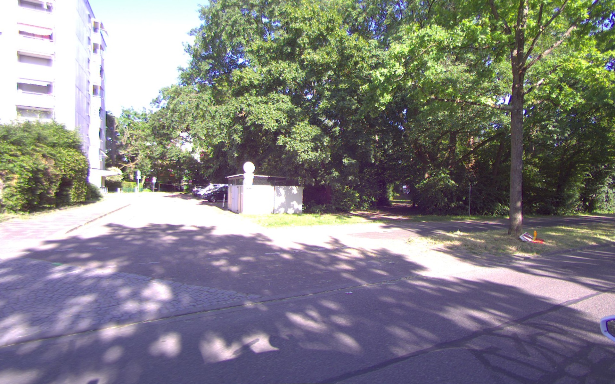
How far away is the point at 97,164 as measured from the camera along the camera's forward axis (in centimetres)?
4358

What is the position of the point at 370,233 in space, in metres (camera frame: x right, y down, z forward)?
(2.08, 1.28, 10.83)

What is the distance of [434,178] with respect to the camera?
21.3 m

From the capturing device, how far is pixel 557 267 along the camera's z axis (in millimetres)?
6912

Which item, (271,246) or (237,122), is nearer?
(271,246)

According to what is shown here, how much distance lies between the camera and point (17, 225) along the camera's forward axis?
9.23m

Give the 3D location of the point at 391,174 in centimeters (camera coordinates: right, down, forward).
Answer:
(1027, -235, 3985)

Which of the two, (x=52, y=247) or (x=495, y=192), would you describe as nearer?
(x=52, y=247)

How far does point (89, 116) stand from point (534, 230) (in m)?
50.8

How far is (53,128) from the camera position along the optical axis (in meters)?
16.4

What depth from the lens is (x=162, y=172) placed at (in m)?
74.3

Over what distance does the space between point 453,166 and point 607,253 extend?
15.1 metres

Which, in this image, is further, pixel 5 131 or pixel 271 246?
pixel 5 131

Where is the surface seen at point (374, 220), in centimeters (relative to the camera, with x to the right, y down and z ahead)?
(295, 114, 1428)

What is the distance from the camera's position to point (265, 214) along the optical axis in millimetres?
15163

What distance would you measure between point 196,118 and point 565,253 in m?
27.1

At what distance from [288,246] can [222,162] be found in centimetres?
4150

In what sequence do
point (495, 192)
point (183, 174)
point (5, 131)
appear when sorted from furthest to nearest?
point (183, 174) → point (495, 192) → point (5, 131)

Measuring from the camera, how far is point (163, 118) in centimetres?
5289

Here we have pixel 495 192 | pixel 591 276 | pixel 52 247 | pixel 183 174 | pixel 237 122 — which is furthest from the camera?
pixel 183 174

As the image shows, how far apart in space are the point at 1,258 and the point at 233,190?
1363 centimetres

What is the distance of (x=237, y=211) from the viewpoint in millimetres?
17465

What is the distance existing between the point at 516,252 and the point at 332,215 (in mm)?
9224
